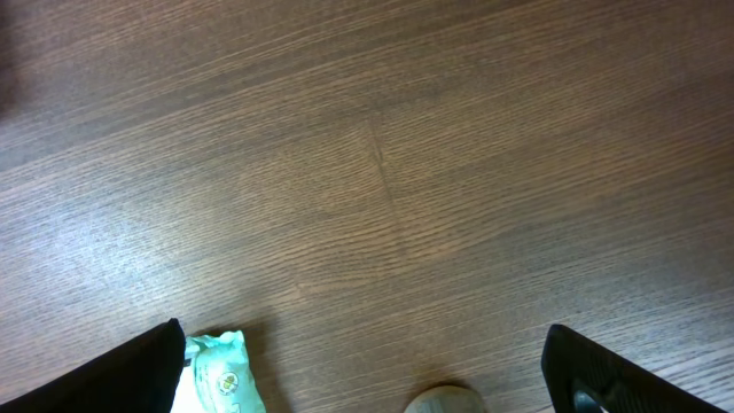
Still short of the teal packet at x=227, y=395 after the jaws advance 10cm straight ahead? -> nope
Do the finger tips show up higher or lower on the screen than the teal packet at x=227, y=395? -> higher
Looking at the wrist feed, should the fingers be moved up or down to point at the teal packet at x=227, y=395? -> down
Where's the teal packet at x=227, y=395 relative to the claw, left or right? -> left
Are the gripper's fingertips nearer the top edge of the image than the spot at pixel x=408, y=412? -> yep
